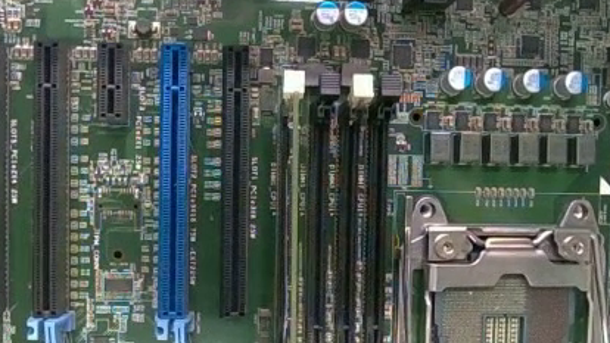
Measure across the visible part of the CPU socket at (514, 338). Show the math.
Physical span ≈ 7.9 cm
Endpoints: (394, 335), (609, 341)
Span in pixels = √((609 - 394)² + (341 - 335)²) = 215 px
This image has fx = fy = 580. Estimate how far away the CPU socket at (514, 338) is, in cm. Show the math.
Depth = focal length · physical span / span in pixels = 580 · 7.9 / 215 = 21.3 cm
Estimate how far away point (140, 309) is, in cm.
19.9
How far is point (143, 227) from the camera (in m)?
0.199
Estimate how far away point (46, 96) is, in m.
0.194
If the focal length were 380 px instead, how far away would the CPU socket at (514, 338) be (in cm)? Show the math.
Depth = focal length · physical span / span in pixels = 380 · 7.9 / 215 = 14.0 cm
